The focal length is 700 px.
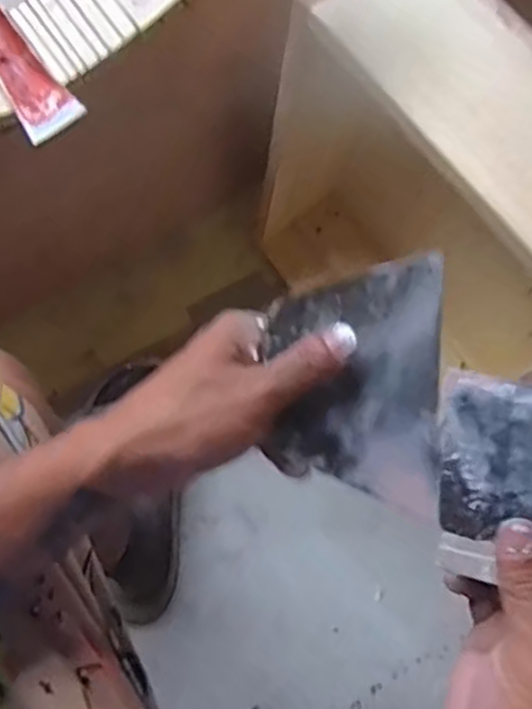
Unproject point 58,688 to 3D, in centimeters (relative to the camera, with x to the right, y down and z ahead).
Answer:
(-10.9, 17.3, 38.3)

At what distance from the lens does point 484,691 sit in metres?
0.344

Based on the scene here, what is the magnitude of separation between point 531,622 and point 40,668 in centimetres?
24.7

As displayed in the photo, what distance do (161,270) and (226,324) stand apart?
22.74 inches

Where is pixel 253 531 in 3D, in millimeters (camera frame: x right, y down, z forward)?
(-15, 204, 846)

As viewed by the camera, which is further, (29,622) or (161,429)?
(29,622)

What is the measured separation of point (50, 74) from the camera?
1.970 feet

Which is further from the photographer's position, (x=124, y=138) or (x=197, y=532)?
(x=197, y=532)

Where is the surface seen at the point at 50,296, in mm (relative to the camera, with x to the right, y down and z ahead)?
(-270, -75, 872)

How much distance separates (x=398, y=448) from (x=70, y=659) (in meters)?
0.209

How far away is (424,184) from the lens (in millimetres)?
890

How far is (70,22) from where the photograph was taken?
616 millimetres

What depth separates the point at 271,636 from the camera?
2.703ft

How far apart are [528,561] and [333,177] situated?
0.656 m

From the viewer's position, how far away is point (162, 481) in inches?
13.90

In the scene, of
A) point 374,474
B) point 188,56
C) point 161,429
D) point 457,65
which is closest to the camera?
point 161,429

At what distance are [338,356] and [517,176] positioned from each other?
0.779 feet

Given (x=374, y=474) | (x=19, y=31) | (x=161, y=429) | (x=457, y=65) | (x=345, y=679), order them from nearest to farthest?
(x=161, y=429) < (x=374, y=474) < (x=457, y=65) < (x=19, y=31) < (x=345, y=679)

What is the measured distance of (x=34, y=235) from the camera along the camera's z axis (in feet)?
2.561

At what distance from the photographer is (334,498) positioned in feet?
2.803

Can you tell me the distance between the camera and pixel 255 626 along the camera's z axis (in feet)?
2.705

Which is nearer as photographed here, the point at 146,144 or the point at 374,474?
the point at 374,474

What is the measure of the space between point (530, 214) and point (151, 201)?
0.489 meters
